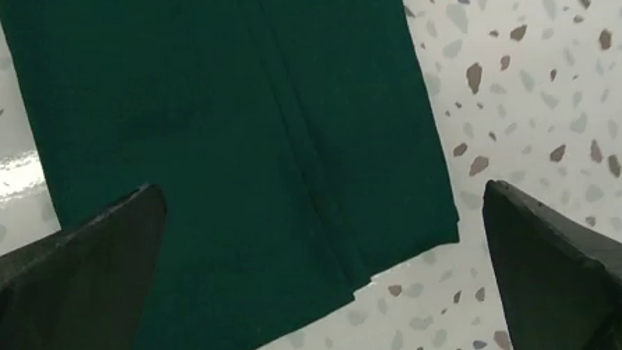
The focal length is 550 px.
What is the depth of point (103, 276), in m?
0.109
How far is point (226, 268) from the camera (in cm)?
34.5
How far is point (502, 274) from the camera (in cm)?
13.0
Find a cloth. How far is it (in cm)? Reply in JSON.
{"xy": [201, 14], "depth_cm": 36.8}
